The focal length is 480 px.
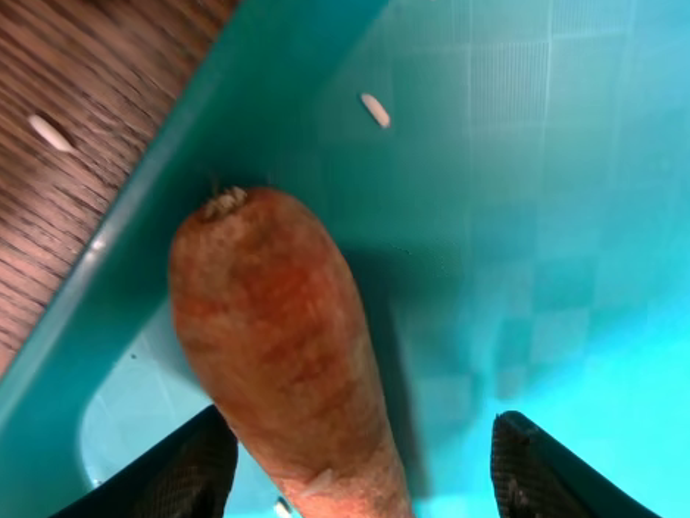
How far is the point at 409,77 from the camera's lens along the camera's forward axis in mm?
74

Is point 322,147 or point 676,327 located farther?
point 676,327

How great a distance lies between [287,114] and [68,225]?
43 mm

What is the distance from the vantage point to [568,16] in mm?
72

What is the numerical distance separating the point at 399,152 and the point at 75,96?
52mm

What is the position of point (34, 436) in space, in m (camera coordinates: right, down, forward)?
(-0.059, 0.034, 0.092)

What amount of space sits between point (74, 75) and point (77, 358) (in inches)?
1.91

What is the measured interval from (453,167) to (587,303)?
4.2 cm

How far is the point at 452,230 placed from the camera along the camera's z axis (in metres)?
0.086

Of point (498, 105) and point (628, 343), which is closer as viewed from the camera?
point (498, 105)

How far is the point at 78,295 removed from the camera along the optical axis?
84mm

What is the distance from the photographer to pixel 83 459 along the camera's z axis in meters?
0.104

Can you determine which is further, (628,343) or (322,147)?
(628,343)

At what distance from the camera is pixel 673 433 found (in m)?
0.113

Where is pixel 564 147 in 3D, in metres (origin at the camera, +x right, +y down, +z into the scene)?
(0.038, -0.019, 0.081)

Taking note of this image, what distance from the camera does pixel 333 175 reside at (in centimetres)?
8.0

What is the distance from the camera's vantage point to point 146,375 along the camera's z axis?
9.6 cm

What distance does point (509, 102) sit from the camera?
0.252ft

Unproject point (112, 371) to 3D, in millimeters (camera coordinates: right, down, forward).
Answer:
(-45, 22, 95)

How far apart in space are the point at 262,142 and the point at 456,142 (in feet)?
0.104
